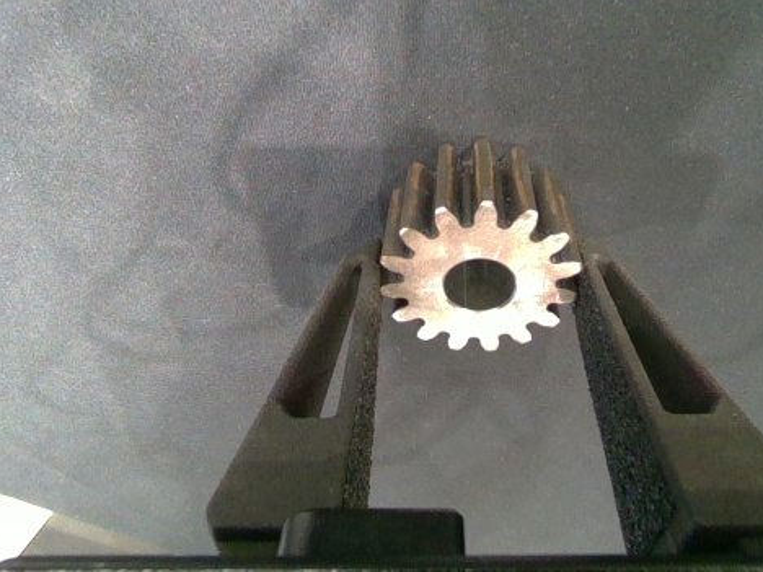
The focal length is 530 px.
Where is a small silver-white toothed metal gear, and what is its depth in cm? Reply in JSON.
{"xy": [480, 255], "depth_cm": 10.8}
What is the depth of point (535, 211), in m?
0.102
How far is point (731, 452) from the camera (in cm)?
7.0
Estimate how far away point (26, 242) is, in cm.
14.6
